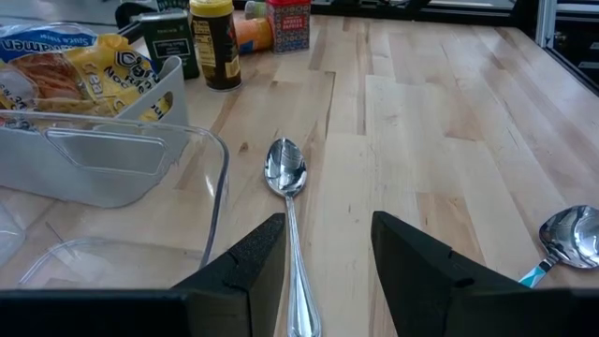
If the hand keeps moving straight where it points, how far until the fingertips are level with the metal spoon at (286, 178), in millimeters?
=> about 152 mm
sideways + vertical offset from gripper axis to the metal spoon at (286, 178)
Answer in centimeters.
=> 2.4 cm to the left, 4.1 cm down
